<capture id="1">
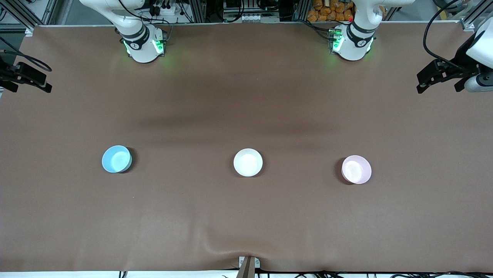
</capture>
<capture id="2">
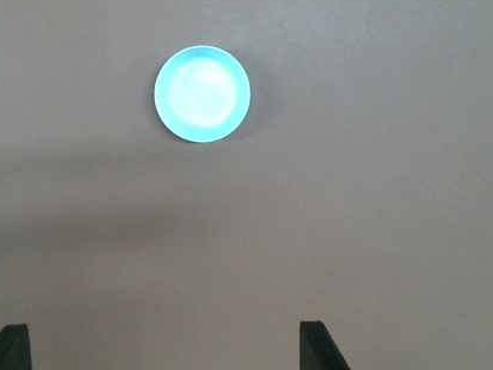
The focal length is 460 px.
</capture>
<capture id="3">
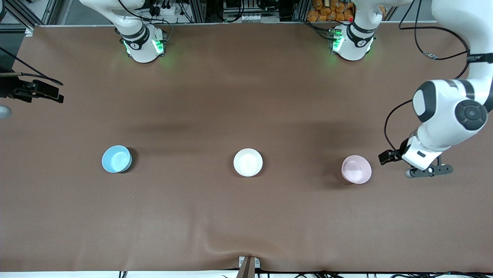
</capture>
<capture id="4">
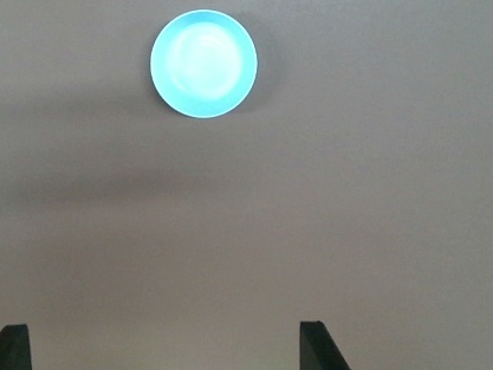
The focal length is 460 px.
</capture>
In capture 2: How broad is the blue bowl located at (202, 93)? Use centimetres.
12.5
